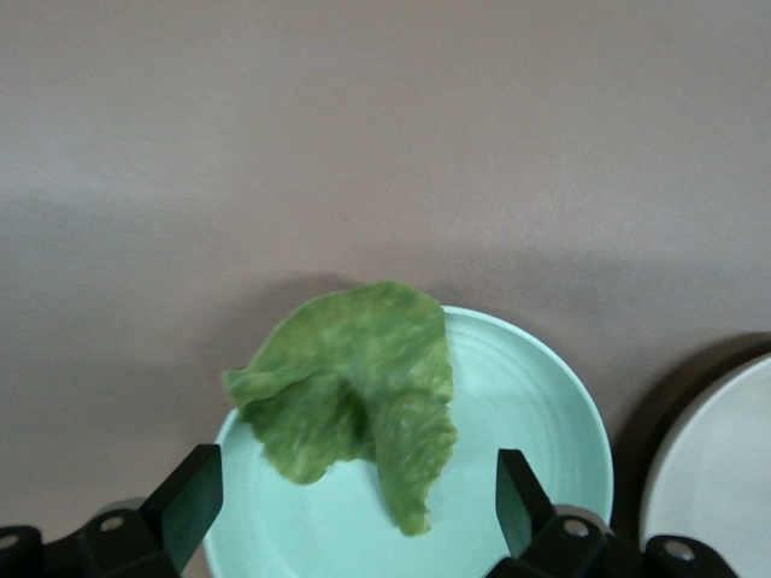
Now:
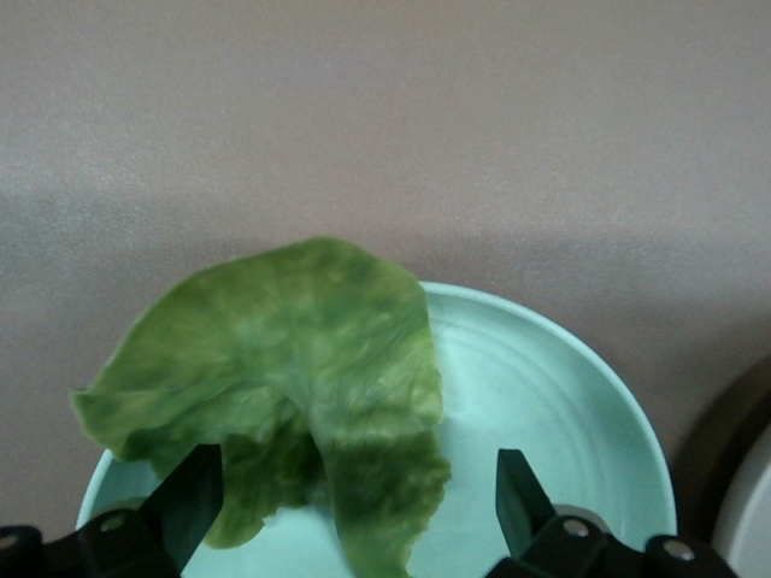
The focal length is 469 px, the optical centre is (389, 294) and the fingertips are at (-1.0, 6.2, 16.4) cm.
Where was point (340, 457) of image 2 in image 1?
[383, 423]
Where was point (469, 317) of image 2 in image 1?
[472, 329]
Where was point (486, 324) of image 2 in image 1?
[484, 334]
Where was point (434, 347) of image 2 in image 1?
[448, 349]
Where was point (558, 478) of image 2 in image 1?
[533, 446]
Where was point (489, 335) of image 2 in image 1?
[486, 342]
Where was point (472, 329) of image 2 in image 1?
[474, 337]
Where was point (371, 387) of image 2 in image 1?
[404, 375]
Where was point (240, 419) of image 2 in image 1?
[315, 396]
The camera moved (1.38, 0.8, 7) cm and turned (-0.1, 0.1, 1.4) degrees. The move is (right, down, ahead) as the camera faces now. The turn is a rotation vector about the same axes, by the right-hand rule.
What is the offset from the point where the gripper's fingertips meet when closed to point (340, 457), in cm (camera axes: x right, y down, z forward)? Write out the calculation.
Same point in image 1: (383, 423)
Lens distortion: small
Corrected for the turn = (383, 423) rotated by (0.1, -0.1, -1.4) degrees = (385, 422)
Parallax in x = 385 - 340 = 45 px
Pixels from centre = 385 - 389 = -4 px
Depth = (focal length * move right - pixels from centre * move ahead) / parallax = (469 * 1.38 - (-4) * 7) / 45 = (647.22 - (-28)) / 45 = 675.22 / 45 = 15.0 cm
Right of the camera = (x - centre x) * depth / focal length = (340 - 389) * 15.0 / 469 = -1.6 cm
Down from the camera = (y - centre y) * depth / focal length = (457 - 294) * 15.0 / 469 = 5.2 cm
Offset = (right, down, depth) - fingertips = (-1.6, 5.2, 15.0) - (-1.0, 6.2, 16.4) = (-0.6, -1.0, -1.4) cm
Is that point where the fingertips would close? maybe
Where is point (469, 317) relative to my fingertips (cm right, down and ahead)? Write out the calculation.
Same point in image 1: (472, 329)
Lens distortion: small
Corrected for the turn = (472, 329) rotated by (0.1, -0.1, -1.4) degrees = (472, 326)
Parallax in y = 326 - 317 = 9 px, too small to triangulate
Estimated depth ≈ 15.5 cm
Right of the camera = (x - centre x) * depth / focal length = (469 - 389) * 15.5 / 469 = 2.6 cm
Down from the camera = (y - centre y) * depth / focal length = (317 - 294) * 15.5 / 469 = 0.8 cm
Offset = (right, down, depth) - fingertips = (2.6, 0.8, 15.5) - (-1.0, 6.2, 16.4) = (3.6, -5.4, -0.9) cm
Is that point where the fingertips would close? no
